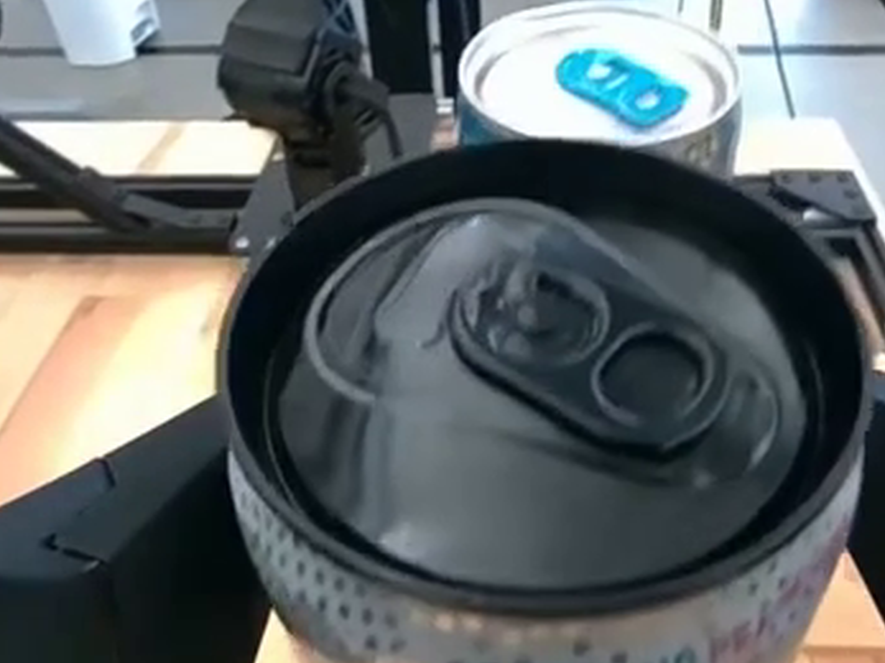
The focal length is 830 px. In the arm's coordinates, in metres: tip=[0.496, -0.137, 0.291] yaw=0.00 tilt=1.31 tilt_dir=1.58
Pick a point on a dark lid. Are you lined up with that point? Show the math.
Dark lid: at (549, 365)
Where the gripper would land, going straight down: (571, 381)
Error right in the picture: about -0.005 m
Error up in the picture: about -0.018 m
Picture right, in the arm's axes = (cos(yaw), sin(yaw)) = (cos(0.00), sin(0.00)) = (1.000, 0.000)
Picture up, in the arm's axes = (-sin(yaw), cos(yaw)) = (0.000, 1.000)
Move = error right * picture right + error up * picture up = -0.005 * (1.000, 0.000) + (-0.018) * (0.000, 1.000) = (-0.005, -0.018) m
New position = tip + move = (0.496, -0.137) + (-0.005, -0.018) = (0.491, -0.155) m
Length of the move = sqrt((-0.005)^2 + (-0.018)^2) = 0.019 m
Lined up (within 0.02 m)? 0.019 < 0.02, so yes
